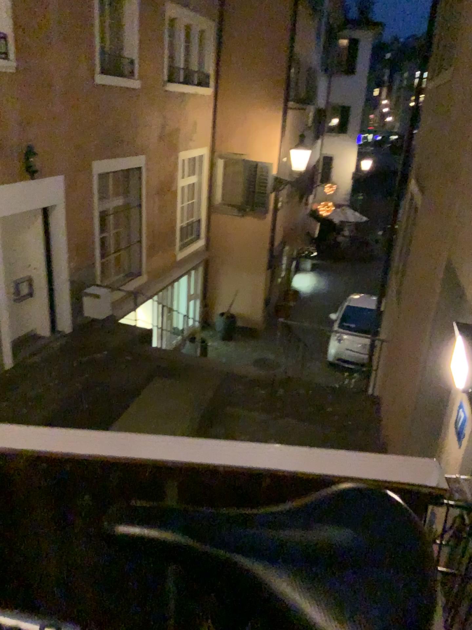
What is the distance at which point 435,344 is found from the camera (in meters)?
3.64

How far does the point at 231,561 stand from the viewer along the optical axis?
1.40ft

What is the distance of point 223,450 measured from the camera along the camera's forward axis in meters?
0.72

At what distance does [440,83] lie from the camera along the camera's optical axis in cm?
420

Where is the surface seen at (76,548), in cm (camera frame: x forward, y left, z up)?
(84, 26, -39)

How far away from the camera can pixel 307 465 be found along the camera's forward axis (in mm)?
703

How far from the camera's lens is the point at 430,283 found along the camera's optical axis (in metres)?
3.69

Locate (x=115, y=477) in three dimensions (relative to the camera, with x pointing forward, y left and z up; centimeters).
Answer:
(71, 16, -23)

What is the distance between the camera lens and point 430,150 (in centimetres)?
420

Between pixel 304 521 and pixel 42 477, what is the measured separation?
484 mm

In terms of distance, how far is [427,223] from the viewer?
4.00 m

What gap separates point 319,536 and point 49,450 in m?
0.44

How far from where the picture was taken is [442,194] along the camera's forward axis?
3.69m

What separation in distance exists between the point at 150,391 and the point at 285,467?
437 centimetres

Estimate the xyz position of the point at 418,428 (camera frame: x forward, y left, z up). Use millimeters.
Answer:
(3918, -1370, -899)

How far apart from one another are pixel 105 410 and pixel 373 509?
4.36m

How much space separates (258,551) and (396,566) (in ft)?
0.34
